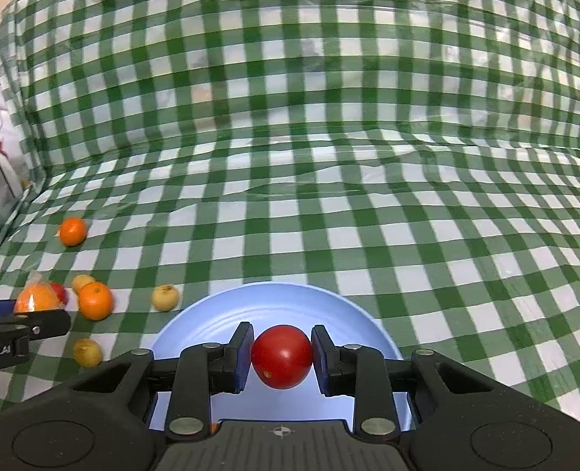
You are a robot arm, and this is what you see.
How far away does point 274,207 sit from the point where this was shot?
39.3 centimetres.
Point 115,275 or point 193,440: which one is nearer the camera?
Point 193,440.
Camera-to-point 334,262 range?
32.5 centimetres.
